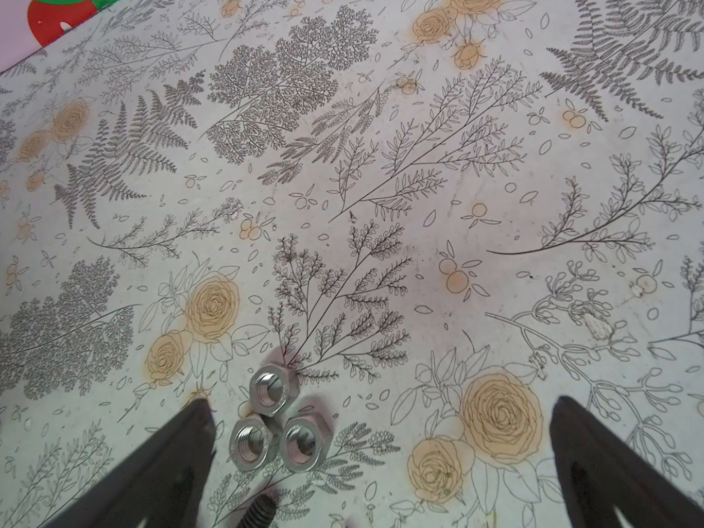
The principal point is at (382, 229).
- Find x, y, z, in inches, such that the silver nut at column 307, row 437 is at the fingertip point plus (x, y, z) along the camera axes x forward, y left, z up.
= 3.7, 1.6, -2.3
